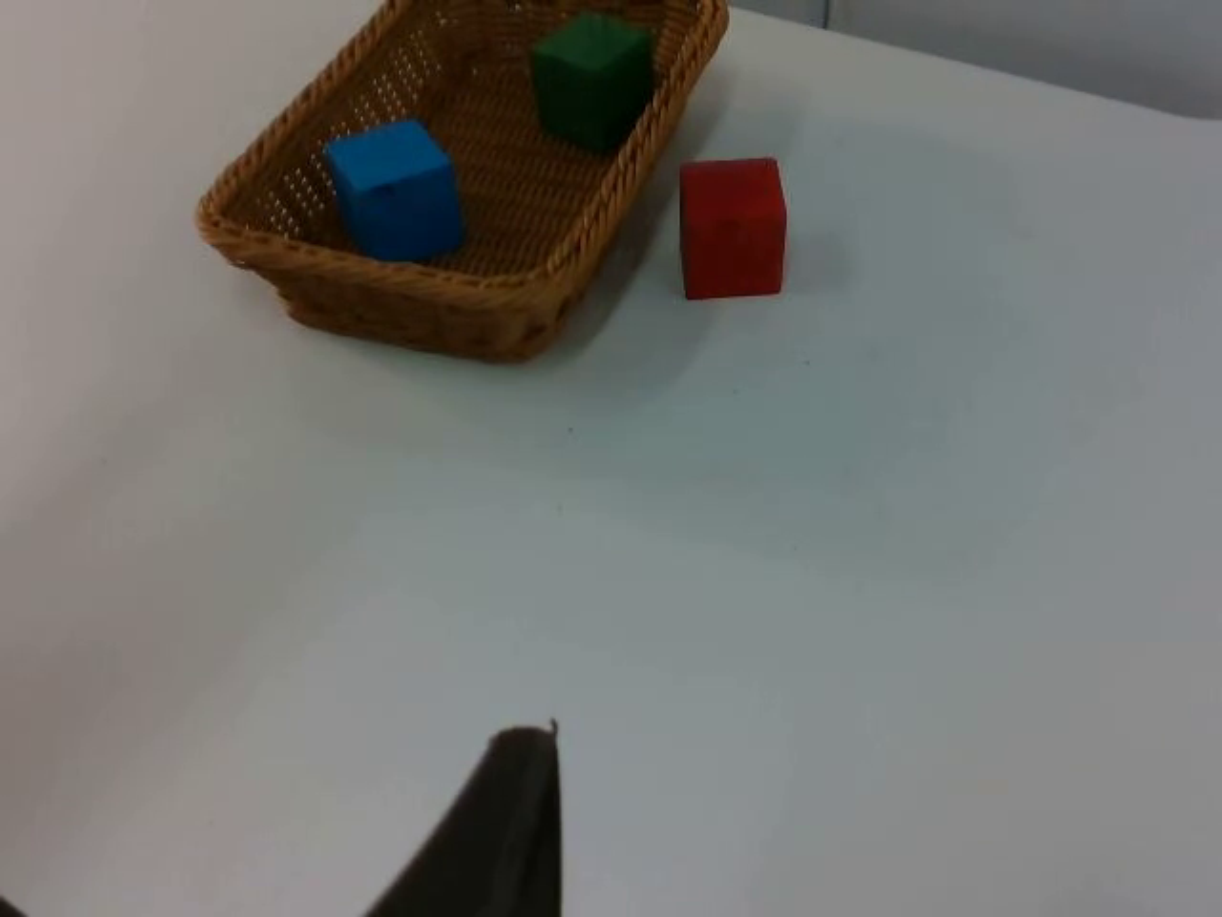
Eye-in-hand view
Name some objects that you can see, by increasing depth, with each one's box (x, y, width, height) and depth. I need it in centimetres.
1. red cube: [680, 159, 107, 141]; 55.7 cm
2. blue cube: [325, 120, 139, 142]; 56.9 cm
3. green cube: [531, 13, 122, 140]; 62.4 cm
4. brown wicker basket: [197, 0, 530, 361]; 62.8 cm

